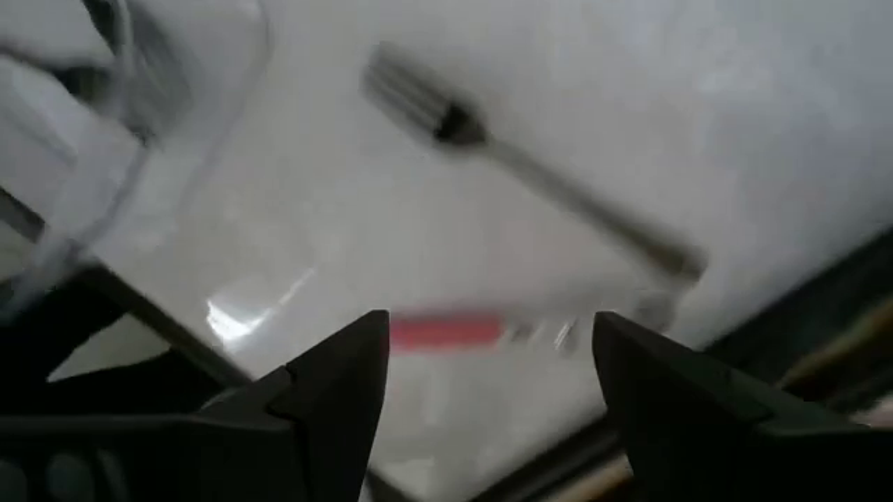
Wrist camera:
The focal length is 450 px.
Compute the x-y correction (gripper frame, no approach) needed to point the gripper at the red fork seen at (444, 332).
=> You'd go 1.5 cm left and 8.0 cm down.
How far ahead of your fingertips is the red fork seen at (444, 332), counting only the way the gripper faces?
=> Looks like 13.5 cm.
